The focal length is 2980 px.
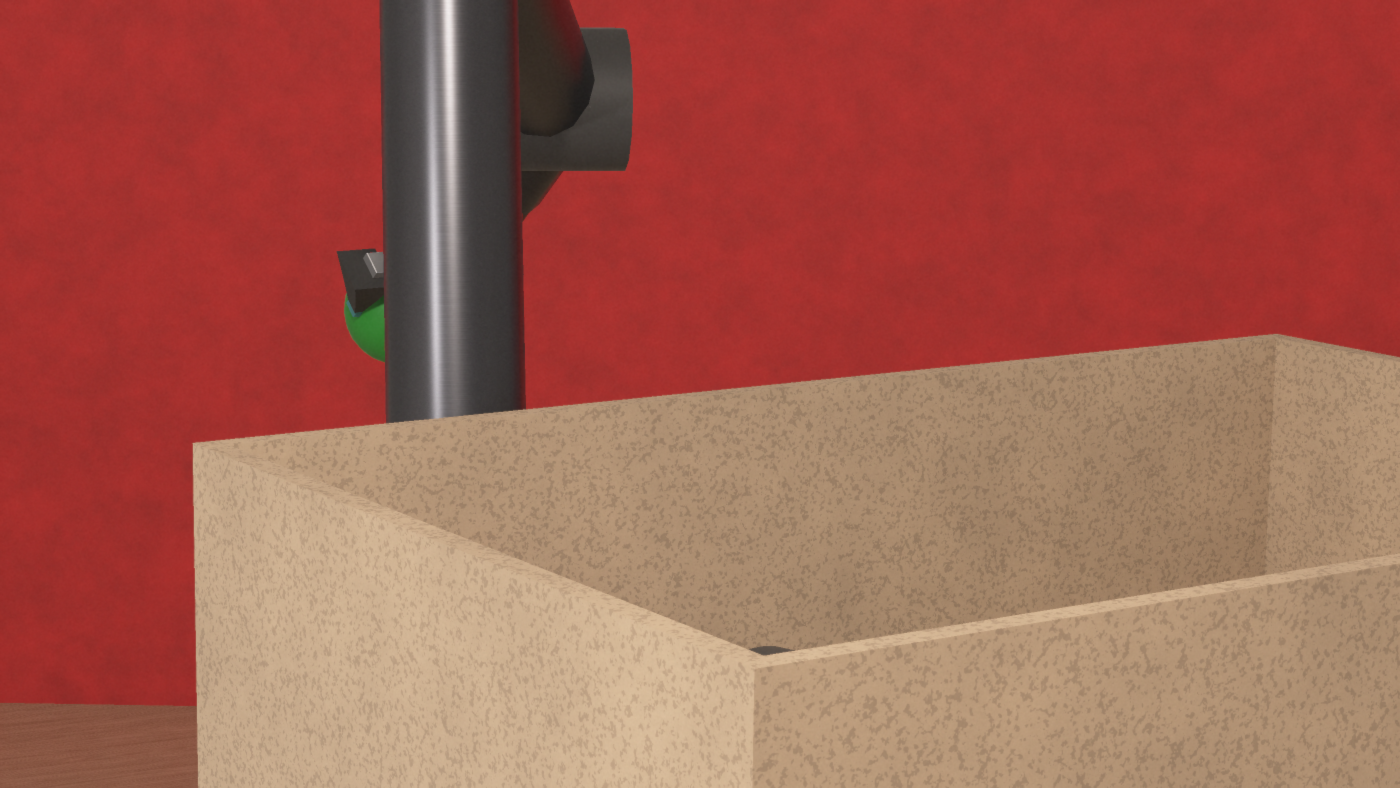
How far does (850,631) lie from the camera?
1392mm

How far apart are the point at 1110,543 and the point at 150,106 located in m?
3.02

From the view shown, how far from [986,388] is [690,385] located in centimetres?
292.9

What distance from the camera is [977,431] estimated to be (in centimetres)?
141.6

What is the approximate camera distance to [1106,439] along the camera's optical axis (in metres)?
1.46

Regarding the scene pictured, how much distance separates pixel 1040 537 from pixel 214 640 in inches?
17.24

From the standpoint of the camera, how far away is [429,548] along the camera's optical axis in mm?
1040

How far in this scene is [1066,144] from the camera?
4272 millimetres

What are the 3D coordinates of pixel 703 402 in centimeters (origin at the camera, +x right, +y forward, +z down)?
(0.2, 132.6, 0.4)

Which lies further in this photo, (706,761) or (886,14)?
(886,14)

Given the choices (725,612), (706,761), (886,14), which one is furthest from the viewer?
(886,14)

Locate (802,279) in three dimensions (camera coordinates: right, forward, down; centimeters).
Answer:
(14.8, 431.1, -16.6)

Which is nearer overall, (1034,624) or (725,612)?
(1034,624)

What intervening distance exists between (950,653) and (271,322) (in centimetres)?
349.2

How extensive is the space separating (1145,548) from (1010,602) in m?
0.09

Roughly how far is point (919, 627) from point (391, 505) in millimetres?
295

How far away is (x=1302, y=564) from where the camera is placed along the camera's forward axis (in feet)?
4.96

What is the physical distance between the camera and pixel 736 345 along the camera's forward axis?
14.202 feet

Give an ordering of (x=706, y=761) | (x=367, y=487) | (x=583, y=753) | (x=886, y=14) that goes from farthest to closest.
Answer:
(x=886, y=14)
(x=367, y=487)
(x=583, y=753)
(x=706, y=761)

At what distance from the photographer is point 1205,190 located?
428.1 cm

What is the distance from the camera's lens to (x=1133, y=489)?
1.48 metres

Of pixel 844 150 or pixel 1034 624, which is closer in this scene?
pixel 1034 624

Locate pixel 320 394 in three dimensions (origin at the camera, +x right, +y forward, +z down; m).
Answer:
(-0.553, 4.349, 0.001)
